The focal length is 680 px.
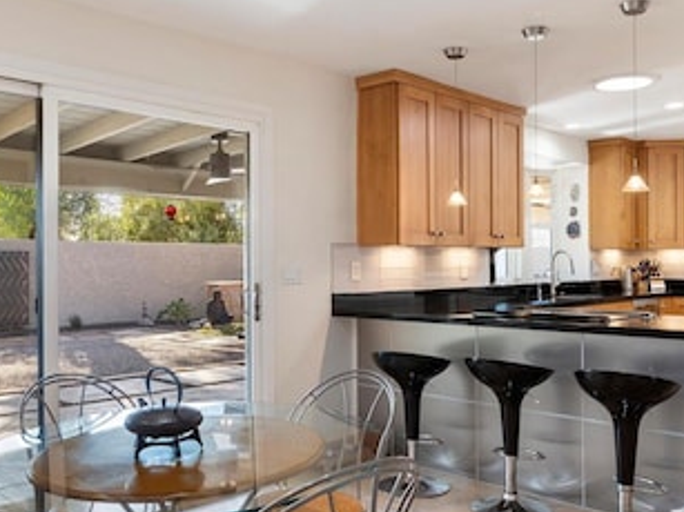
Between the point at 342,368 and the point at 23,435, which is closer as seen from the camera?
the point at 23,435

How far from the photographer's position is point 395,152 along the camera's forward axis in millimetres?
4408

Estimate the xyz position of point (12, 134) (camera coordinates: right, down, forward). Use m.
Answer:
(-1.54, -0.57, 3.21)

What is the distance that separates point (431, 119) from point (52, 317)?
2750 mm

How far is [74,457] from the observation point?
1.97 m

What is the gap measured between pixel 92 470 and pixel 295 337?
7.84 ft

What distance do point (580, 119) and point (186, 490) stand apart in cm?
536

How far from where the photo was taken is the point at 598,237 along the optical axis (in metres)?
6.91

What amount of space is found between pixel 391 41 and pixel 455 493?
2566 mm

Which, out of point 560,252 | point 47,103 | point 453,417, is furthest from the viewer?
point 560,252

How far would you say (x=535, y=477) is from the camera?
3.69 m

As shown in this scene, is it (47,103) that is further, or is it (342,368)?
(342,368)

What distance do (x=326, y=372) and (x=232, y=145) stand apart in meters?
1.55

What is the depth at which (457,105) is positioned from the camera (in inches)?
193

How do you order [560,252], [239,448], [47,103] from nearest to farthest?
[239,448], [47,103], [560,252]

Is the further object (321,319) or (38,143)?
(321,319)

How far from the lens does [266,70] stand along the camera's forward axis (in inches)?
162

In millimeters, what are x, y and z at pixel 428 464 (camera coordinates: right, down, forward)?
(546, 1314, 4248)

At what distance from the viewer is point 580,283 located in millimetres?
6597

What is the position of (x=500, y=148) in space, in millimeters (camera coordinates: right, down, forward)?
(1227, -833, 5302)

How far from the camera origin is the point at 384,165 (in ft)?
14.6

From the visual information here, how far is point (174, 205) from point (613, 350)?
2.42 metres

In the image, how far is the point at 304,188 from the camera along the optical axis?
4278 millimetres
